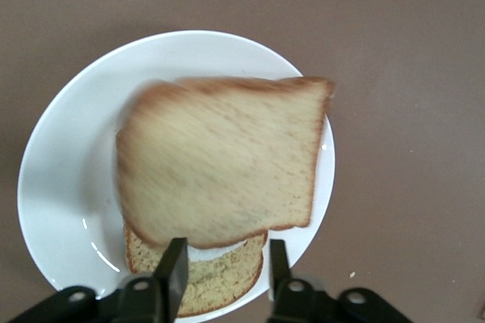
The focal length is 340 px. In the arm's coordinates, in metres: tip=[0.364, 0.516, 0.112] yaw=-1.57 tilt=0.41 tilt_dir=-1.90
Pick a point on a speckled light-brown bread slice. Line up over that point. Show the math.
Speckled light-brown bread slice: pixel (218, 153)
Going straight down, the gripper lands at: (201, 211)
Error right in the picture ≈ 0.013 m
Error up in the picture ≈ 0.035 m
Picture right, in the arm's axes = (cos(yaw), sin(yaw)) = (cos(-1.57), sin(-1.57)) = (0.001, -1.000)
Picture up, in the arm's axes = (-sin(yaw), cos(yaw)) = (1.000, 0.001)
Move = error right × picture right + error up × picture up = 0.013 × (0.001, -1.000) + 0.035 × (1.000, 0.001) = (0.035, -0.013) m
Target = tip + move = (0.364, 0.516) + (0.035, -0.013) = (0.399, 0.503) m
Distance to move = √(0.035² + (-0.013)²) = 0.037 m
Lined up before moving (within 0.02 m)? 0.037 ≥ 0.02, so no
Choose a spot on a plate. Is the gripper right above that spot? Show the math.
Plate: pixel (70, 219)
Going straight down, the gripper lands at: (201, 211)
Error right in the picture ≈ -0.078 m
Error up in the picture ≈ -0.010 m
Picture right, in the arm's axes = (cos(yaw), sin(yaw)) = (cos(-1.57), sin(-1.57)) = (0.001, -1.000)
Picture up, in the arm's axes = (-sin(yaw), cos(yaw)) = (1.000, 0.001)
Move = error right × picture right + error up × picture up = -0.078 × (0.001, -1.000) + (-0.010) × (1.000, 0.001) = (-0.010, 0.078) m
Target = tip + move = (0.364, 0.516) + (-0.010, 0.078) = (0.354, 0.594) m
Distance to move = √((-0.010)² + 0.078²) = 0.079 m
Lined up (within 0.02 m)? 0.079 ≥ 0.02, so no
